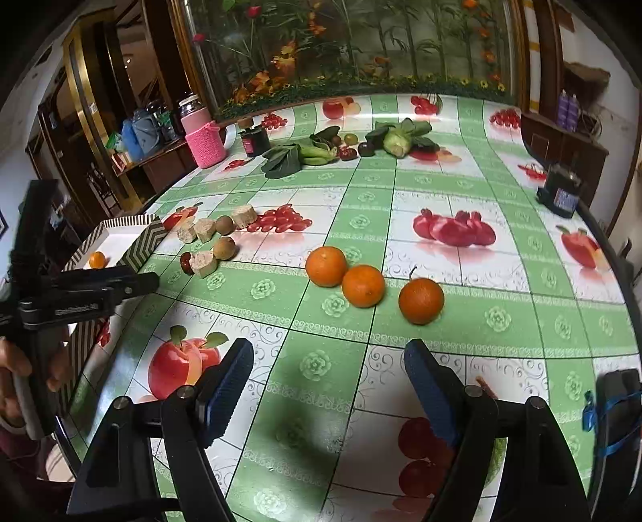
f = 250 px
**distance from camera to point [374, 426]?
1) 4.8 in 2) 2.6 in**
1) 4.8 in

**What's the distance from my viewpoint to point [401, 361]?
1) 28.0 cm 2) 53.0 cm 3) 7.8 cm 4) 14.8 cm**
4) 14.8 cm

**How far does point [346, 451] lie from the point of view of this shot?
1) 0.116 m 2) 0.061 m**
1) 0.116 m

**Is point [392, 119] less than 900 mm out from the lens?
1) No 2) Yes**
2) Yes

